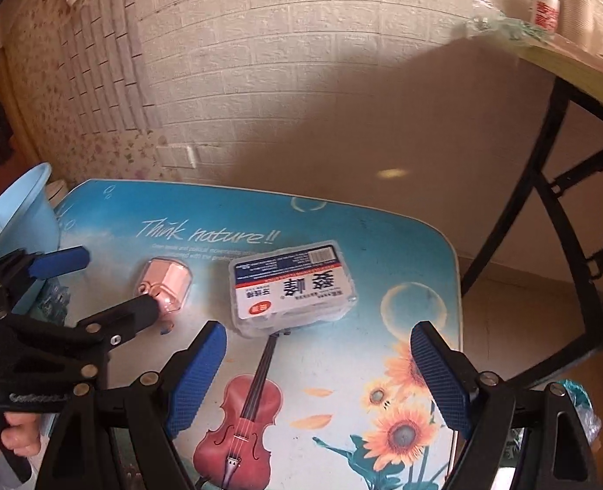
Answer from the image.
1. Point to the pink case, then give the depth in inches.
(167, 284), 7 inches
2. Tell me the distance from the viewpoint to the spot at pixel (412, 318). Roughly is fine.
7 inches
